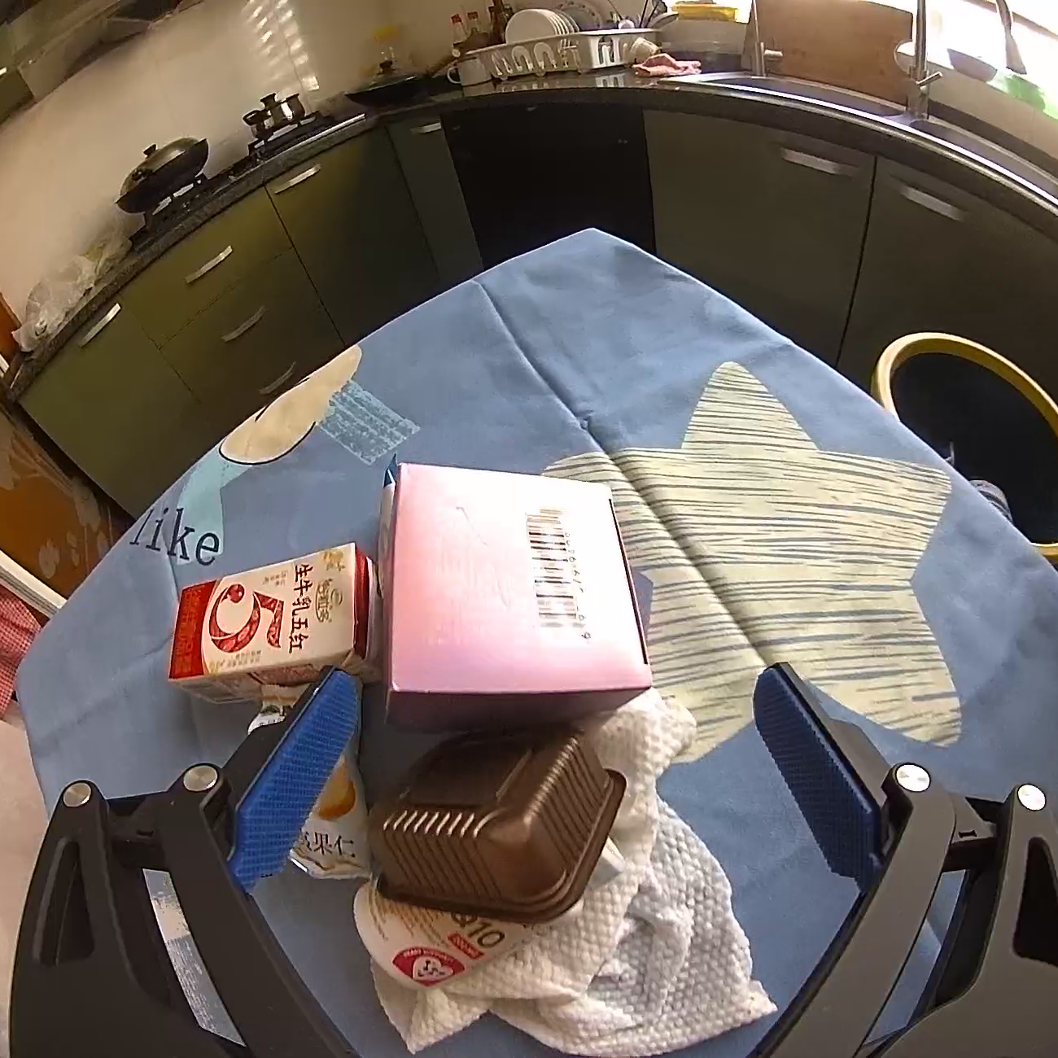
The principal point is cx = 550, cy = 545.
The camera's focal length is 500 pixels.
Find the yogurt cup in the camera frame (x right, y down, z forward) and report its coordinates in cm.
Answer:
-3.7, 12.1, 10.9
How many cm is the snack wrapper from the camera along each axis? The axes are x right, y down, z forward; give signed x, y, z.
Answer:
-8.1, 10.9, 15.5
